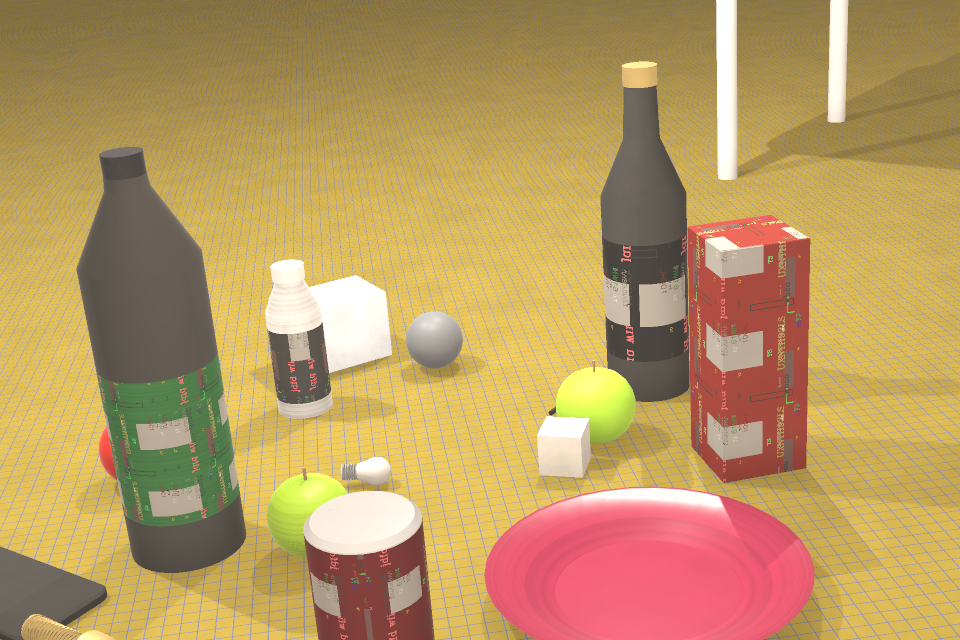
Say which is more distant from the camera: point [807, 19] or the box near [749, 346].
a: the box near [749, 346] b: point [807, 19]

b

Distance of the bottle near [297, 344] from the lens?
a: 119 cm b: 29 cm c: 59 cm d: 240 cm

a

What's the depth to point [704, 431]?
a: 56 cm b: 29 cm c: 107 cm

c

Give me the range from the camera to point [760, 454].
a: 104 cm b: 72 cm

a

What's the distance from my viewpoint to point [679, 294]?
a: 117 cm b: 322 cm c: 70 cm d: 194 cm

a

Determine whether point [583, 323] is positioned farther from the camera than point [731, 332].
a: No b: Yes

b

